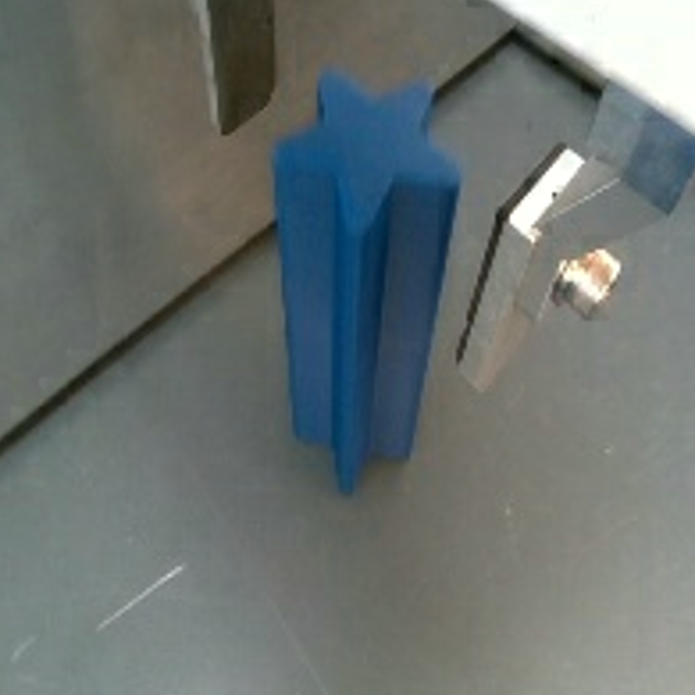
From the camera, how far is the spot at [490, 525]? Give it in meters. About 0.195 m from the camera.
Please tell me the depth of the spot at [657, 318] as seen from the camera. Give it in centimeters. 23.7 cm, roughly.
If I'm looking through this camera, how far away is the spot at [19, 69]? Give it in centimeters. 18.9 cm from the camera.
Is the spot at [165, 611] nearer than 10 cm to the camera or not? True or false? false
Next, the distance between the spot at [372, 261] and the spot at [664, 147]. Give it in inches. Roughly 2.4 in.
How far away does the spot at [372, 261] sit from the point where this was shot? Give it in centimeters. Its depth is about 12.9 cm.
